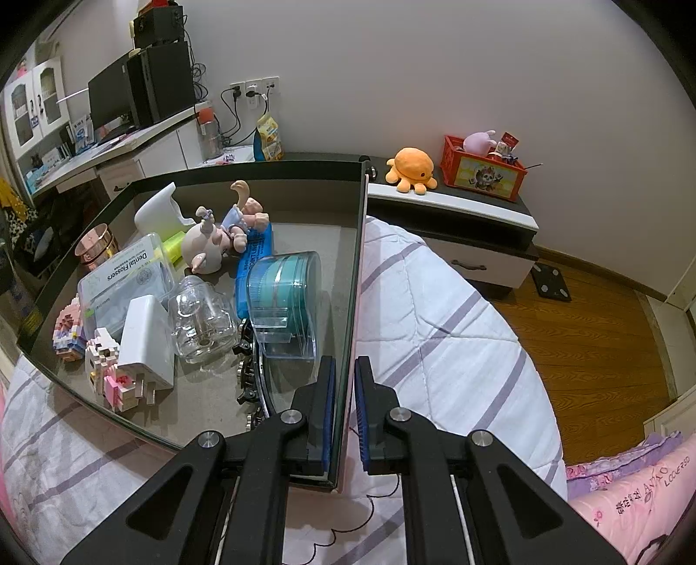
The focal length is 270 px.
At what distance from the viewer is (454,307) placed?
184 mm

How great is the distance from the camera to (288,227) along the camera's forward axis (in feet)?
0.783

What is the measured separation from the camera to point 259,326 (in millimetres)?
132

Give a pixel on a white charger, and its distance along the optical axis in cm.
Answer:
(145, 339), 12.3 cm

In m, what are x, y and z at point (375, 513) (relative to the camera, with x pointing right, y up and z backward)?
(0.017, -0.111, -0.104)

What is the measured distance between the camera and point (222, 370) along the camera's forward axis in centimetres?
15.3

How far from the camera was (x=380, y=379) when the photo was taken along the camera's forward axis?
6.04 inches

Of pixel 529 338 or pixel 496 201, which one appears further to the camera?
pixel 529 338

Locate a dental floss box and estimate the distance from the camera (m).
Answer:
[123, 279], 0.149 m

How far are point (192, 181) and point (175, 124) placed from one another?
963 mm

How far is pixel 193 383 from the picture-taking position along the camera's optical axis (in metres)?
0.146

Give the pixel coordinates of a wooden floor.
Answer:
(587,330)

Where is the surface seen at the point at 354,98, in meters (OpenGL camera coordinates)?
(0.052, 0.826, -0.881)

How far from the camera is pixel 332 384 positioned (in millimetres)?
96

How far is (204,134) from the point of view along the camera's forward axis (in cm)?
93.5

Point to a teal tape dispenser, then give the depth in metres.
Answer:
(285,291), 0.132 metres

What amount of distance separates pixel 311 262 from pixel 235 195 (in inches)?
6.09

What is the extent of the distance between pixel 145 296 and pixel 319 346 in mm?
120

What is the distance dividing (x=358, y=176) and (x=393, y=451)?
0.215 m

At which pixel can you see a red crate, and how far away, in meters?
(483, 167), 0.821 meters

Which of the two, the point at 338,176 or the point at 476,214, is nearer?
the point at 338,176

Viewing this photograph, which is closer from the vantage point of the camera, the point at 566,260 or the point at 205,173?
the point at 205,173

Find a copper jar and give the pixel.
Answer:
(94, 248)
